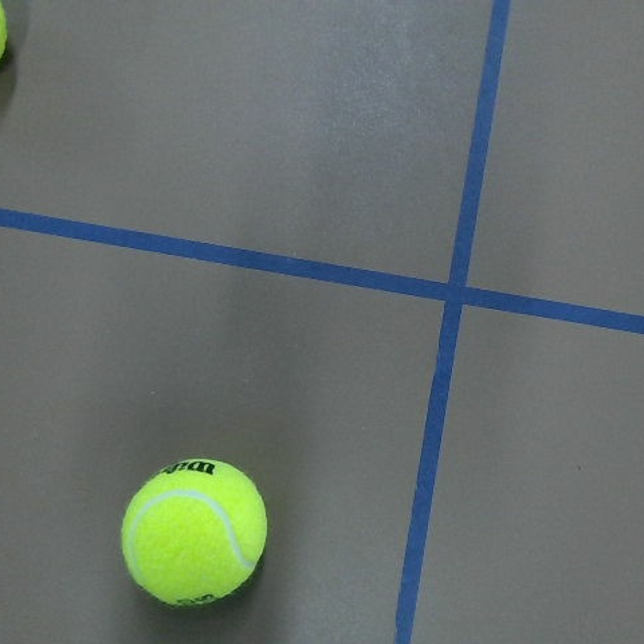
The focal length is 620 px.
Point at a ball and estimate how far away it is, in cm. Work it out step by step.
Pixel: (193, 526)
Edges: (121, 531), (266, 531)
Apparent size = 266 - 121 = 145 px
True size ≈ 6.7 cm
Depth = focal length × true size / apparent size = 620 × 6.7 / 145 = 28.6 cm
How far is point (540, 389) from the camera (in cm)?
34.7
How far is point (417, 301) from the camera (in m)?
0.351
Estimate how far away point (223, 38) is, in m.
0.364
